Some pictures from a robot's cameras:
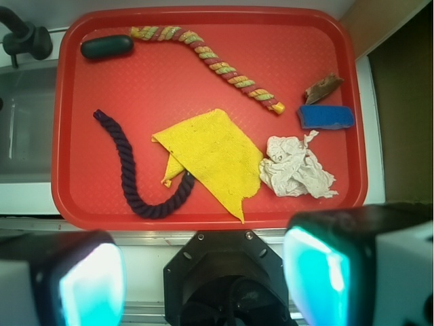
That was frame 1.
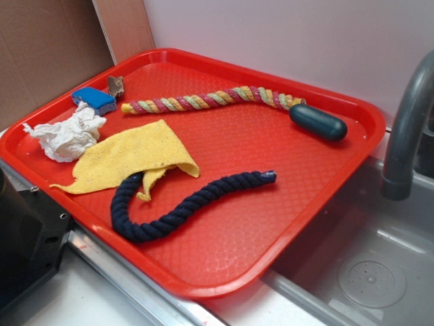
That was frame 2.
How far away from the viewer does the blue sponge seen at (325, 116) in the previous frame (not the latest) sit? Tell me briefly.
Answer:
That's 28.5 centimeters.
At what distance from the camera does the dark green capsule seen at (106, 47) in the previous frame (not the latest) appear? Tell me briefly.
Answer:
Roughly 28.5 centimeters from the viewpoint.
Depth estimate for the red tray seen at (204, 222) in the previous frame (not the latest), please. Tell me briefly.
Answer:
About 27.9 centimeters.
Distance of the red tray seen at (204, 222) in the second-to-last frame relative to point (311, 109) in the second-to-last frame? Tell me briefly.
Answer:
Approximately 20.0 centimeters.
